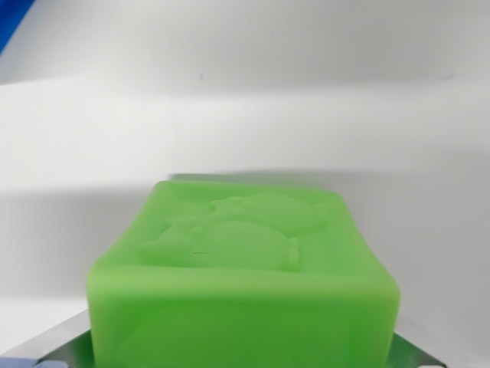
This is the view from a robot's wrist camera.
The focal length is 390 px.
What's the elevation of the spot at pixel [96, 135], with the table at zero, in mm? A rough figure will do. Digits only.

0

